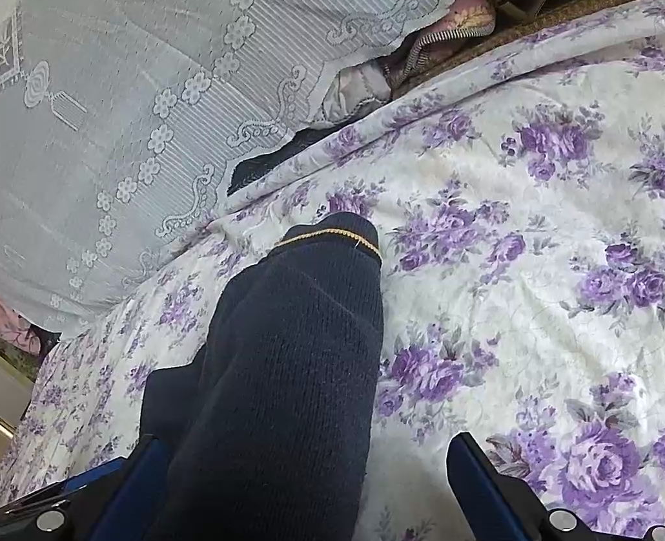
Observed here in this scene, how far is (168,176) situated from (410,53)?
42.4 centimetres

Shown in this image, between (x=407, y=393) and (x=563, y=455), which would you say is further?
(x=407, y=393)

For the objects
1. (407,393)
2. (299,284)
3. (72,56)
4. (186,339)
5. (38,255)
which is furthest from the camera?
(38,255)

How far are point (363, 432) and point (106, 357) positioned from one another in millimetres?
517

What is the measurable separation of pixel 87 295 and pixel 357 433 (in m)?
0.895

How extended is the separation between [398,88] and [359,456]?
1.515 feet

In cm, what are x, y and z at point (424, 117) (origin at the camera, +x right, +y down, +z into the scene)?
(7.1, -12.0, 28.9)

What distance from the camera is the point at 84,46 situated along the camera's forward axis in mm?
477

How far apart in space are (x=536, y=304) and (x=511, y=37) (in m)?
0.372

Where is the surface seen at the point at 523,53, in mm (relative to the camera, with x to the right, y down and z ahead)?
(132, -154, 224)

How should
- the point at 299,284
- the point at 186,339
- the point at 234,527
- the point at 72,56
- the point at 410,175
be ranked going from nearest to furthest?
the point at 234,527 < the point at 299,284 < the point at 410,175 < the point at 186,339 < the point at 72,56

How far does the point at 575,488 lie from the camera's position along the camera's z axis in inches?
3.69

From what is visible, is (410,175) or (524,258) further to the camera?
(410,175)

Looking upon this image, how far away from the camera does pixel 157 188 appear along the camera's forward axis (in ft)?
2.082

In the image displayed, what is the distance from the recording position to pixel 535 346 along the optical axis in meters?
0.142

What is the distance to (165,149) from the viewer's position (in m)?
0.591

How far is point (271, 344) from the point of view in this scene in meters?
0.170

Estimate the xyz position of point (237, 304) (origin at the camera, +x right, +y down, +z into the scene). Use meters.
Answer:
(-0.054, 0.019, 0.224)

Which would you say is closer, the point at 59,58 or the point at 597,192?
the point at 597,192

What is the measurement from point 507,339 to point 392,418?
0.198 feet

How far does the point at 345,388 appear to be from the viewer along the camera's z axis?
15.9cm

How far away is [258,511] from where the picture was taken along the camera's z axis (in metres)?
0.109

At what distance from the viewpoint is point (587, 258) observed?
0.509 ft
